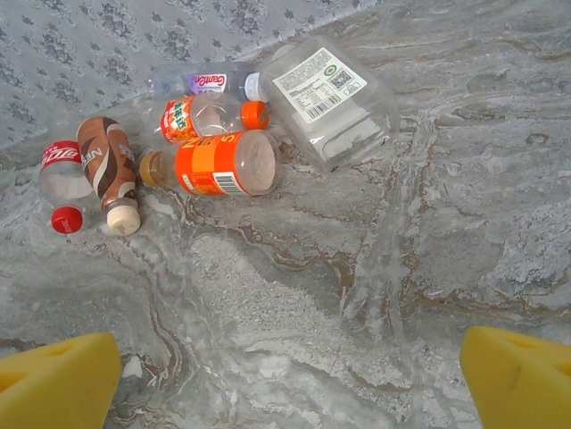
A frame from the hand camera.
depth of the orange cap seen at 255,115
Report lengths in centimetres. Around 35.2 centimetres.
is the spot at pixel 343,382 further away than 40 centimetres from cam No
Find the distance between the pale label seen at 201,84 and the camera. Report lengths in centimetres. Maybe 40.0 centimetres.
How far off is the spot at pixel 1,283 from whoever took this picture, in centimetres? Estimated at 43.8 centimetres.
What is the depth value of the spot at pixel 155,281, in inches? Roughly 13.3 inches from the viewpoint.
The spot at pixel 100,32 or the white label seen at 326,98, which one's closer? the white label seen at 326,98
